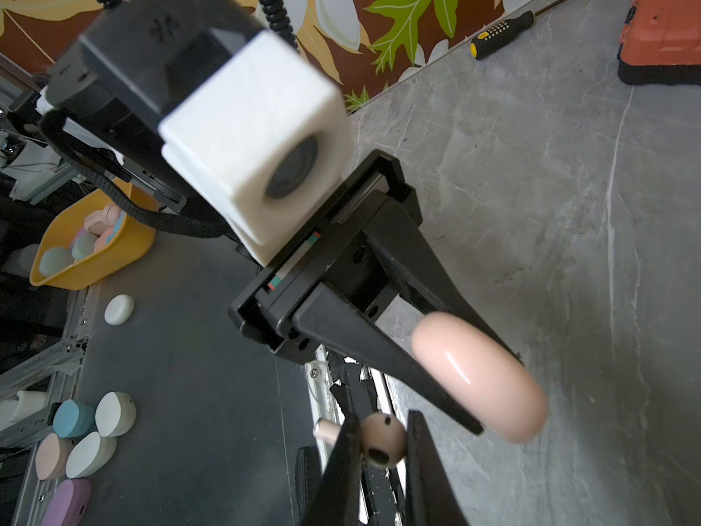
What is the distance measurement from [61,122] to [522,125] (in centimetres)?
42.1

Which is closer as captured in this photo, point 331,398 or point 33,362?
point 331,398

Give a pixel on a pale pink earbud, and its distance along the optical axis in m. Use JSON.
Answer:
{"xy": [383, 439], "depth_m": 0.089}

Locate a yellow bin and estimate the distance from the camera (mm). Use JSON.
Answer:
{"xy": [96, 258], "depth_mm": 570}

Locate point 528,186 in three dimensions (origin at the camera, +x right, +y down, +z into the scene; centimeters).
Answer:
(20.7, -8.2, 32.4)

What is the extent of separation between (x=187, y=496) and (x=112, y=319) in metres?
0.322

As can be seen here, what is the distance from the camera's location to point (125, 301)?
0.543 meters

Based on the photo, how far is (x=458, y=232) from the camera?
1.120 ft

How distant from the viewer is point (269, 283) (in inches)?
5.12

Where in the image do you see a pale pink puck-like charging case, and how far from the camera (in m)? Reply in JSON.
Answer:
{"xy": [481, 378], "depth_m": 0.090}

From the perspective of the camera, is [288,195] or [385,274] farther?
[385,274]

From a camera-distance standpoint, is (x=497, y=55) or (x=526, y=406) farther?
(x=497, y=55)

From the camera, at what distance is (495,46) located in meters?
0.415

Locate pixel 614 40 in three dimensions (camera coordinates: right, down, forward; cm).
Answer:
(33.6, -26.3, 34.4)

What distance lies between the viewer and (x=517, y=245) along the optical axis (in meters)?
0.304

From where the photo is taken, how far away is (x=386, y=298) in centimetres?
17.0

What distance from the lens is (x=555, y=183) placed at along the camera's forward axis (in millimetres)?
311

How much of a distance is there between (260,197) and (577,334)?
302 mm

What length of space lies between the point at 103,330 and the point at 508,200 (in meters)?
0.687

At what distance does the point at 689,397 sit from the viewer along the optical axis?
0.203 m
